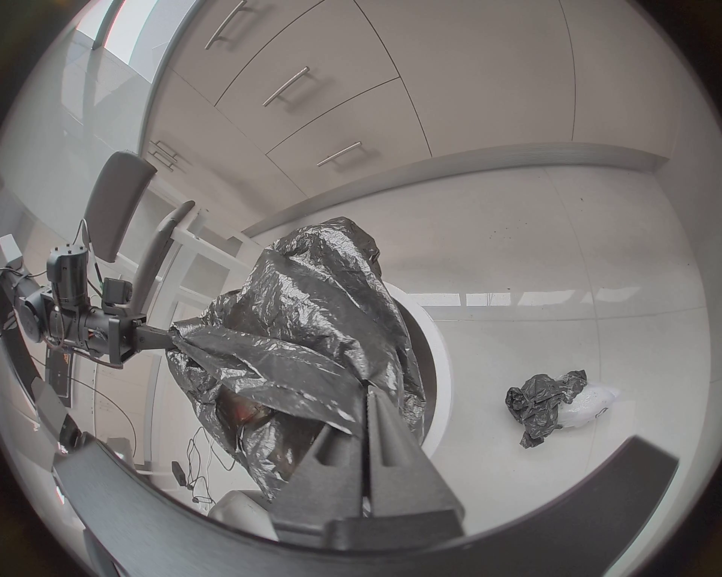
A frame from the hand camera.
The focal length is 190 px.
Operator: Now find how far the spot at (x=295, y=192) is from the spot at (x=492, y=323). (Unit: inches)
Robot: approx. 28.9 in
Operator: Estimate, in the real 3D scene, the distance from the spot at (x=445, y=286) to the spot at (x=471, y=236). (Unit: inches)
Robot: approx. 5.7 in
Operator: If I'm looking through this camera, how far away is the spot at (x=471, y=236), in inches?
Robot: approx. 16.7 in
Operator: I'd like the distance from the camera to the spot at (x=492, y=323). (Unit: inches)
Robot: approx. 13.2 in
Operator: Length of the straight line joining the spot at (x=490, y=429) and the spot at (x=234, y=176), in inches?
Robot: approx. 40.9 in
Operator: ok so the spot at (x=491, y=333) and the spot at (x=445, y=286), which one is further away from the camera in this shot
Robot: the spot at (x=445, y=286)
